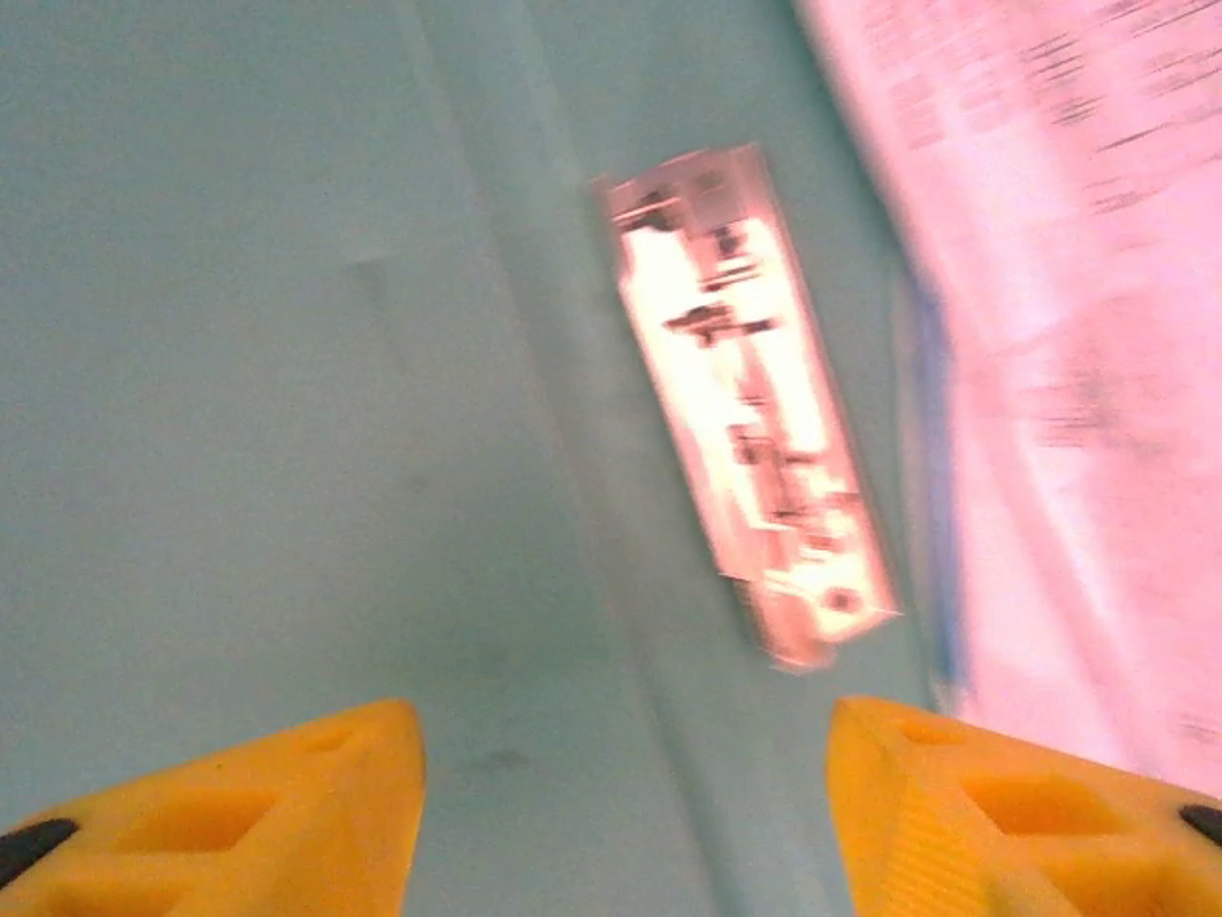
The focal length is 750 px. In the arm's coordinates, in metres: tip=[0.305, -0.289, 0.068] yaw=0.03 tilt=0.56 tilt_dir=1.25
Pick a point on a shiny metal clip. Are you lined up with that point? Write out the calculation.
Shiny metal clip: at (749, 402)
Where the gripper would land: (568, 662)
Error right in the picture ≈ 0.036 m
Error up in the picture ≈ 0.050 m
Picture right, in the arm's axes = (cos(yaw), sin(yaw)) = (cos(0.03), sin(0.03)) = (1.000, 0.030)
Picture up, in the arm's axes = (-sin(yaw), cos(yaw)) = (-0.030, 1.000)
Move = error right · picture right + error up · picture up = 0.036 · (1.000, 0.030) + 0.050 · (-0.030, 1.000) = (0.034, 0.051) m
Goal = tip + move = (0.305, -0.289) + (0.034, 0.051) = (0.339, -0.238) m
Distance to move = √(0.034² + 0.051²) = 0.061 m
Lined up (within 0.02 m)? 0.061 ≥ 0.02, so no
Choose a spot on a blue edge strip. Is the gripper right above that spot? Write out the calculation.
Blue edge strip: at (930, 478)
Where the gripper would land: (568, 662)
Error right in the picture ≈ 0.075 m
Error up in the picture ≈ 0.035 m
Picture right, in the arm's axes = (cos(yaw), sin(yaw)) = (cos(0.03), sin(0.03)) = (1.000, 0.030)
Picture up, in the arm's axes = (-sin(yaw), cos(yaw)) = (-0.030, 1.000)
Move = error right · picture right + error up · picture up = 0.075 · (1.000, 0.030) + 0.035 · (-0.030, 1.000) = (0.074, 0.037) m
Goal = tip + move = (0.305, -0.289) + (0.074, 0.037) = (0.379, -0.252) m
Distance to move = √(0.074² + 0.037²) = 0.083 m
Lined up (within 0.02 m)? 0.083 ≥ 0.02, so no
